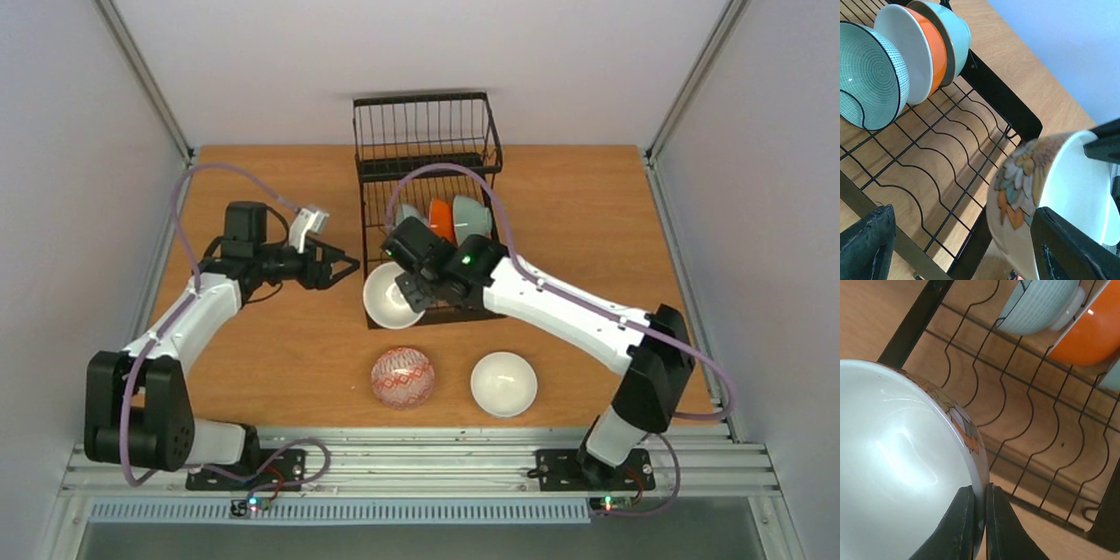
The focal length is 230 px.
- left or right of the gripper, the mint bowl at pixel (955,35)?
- left
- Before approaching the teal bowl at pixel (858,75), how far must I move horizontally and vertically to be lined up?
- 12.6cm left, then 2.2cm up
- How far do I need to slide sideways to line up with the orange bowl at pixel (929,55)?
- 3.8cm left
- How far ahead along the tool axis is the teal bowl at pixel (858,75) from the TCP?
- 20.0cm
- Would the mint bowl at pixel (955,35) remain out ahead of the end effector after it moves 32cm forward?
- nope
